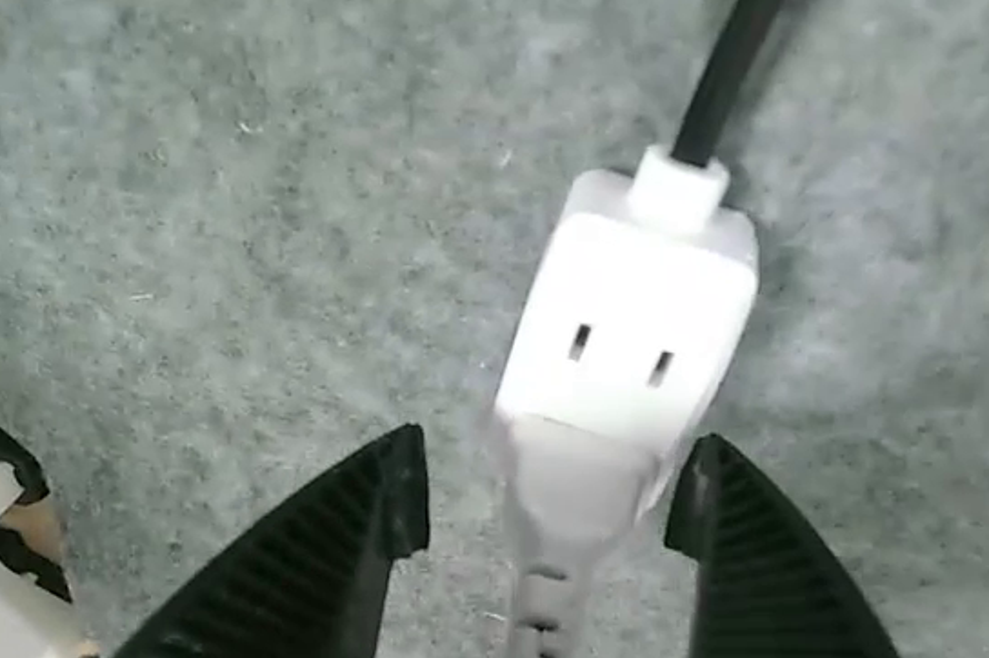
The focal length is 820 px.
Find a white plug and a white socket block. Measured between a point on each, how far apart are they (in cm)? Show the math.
White plug: at (562, 515), depth ≈ 11.5 cm
White socket block: at (635, 324), depth ≈ 11.1 cm
Offset across the image ≈ 2.8 cm
Depth offset = 11.5 - 11.1 = 0.4 cm
Total distance = √(offset across the image² + depth offset²) = √(2.8² + 0.4²) = 2.8 cm
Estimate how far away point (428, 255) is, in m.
0.136
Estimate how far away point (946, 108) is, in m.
0.103
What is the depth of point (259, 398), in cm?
16.7
